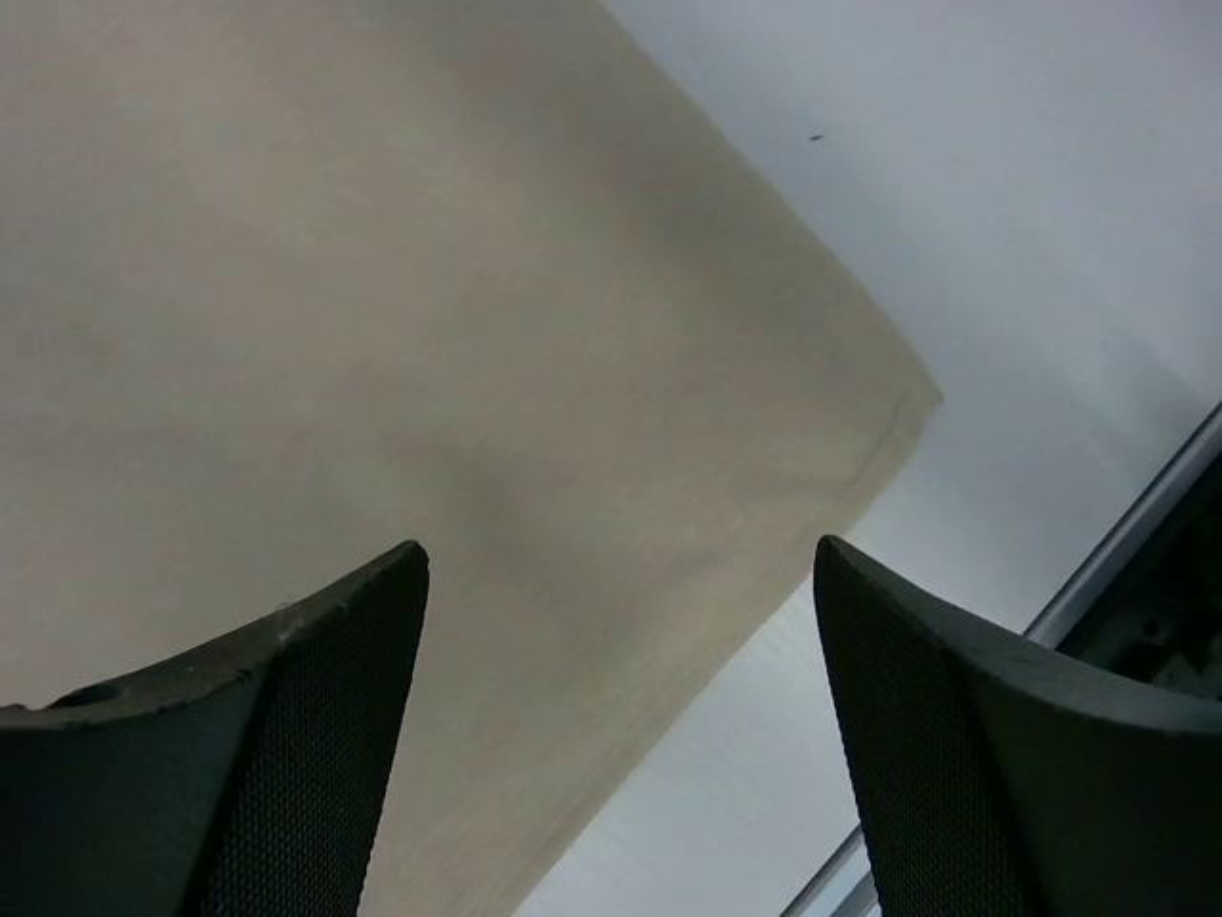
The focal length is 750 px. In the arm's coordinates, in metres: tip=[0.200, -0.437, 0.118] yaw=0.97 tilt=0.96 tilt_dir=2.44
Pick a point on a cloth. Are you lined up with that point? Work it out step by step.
Cloth: pixel (367, 276)
Spot straight below the gripper: (575, 541)
Error right in the image ≈ -0.067 m
Error up in the image ≈ 0.086 m
Image right, in the arm's axes = (cos(yaw), sin(yaw)) = (cos(0.97), sin(0.97)) = (0.565, 0.825)
Image up, in the arm's axes = (-sin(yaw), cos(yaw)) = (-0.825, 0.565)
Move = error right × image right + error up × image up = -0.067 × (0.565, 0.825) + 0.086 × (-0.825, 0.565) = (-0.109, -0.007) m
Goal = tip + move = (0.200, -0.437) + (-0.109, -0.007) = (0.091, -0.444) m
Distance to move = √((-0.109)² + (-0.007)²) = 0.109 m
Lined up (within 0.02 m)? 0.109 ≥ 0.02, so no
